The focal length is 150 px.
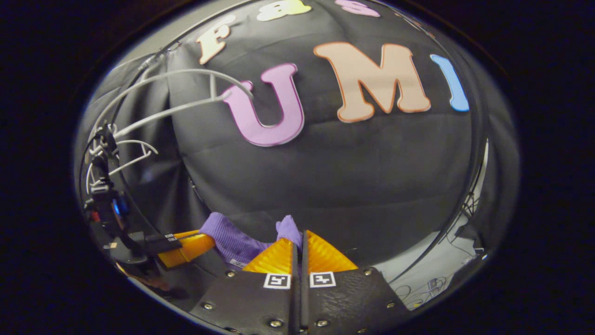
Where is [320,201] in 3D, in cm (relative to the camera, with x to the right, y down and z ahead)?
(8.4, 13.2, 55.2)

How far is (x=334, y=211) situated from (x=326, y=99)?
1.497 feet

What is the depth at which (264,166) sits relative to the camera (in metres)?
0.51

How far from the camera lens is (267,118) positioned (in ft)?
1.44

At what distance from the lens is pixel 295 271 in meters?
0.07

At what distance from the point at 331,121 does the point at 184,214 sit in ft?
2.61

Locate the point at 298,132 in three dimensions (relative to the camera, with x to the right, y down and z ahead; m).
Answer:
(-0.001, -0.134, 0.447)

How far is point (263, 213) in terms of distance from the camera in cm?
60.4

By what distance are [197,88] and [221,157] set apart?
36.6 centimetres

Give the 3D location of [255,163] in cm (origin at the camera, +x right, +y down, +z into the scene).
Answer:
(-15.1, -3.0, 51.0)

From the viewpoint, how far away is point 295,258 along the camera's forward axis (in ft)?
0.29

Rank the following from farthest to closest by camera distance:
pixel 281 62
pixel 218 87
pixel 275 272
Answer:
pixel 218 87, pixel 281 62, pixel 275 272

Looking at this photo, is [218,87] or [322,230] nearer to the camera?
[218,87]

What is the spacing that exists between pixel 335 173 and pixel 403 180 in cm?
25.9

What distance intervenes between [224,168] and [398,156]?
644 millimetres

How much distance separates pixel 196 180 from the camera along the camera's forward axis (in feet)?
2.03

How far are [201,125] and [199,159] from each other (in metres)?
0.17

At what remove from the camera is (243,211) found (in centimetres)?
62.5

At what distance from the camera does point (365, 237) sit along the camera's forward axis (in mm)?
612

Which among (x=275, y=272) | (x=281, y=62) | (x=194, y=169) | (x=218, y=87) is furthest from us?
(x=194, y=169)

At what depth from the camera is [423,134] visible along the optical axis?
35.1 cm

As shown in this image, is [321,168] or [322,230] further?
[322,230]

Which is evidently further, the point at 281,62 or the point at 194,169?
the point at 194,169
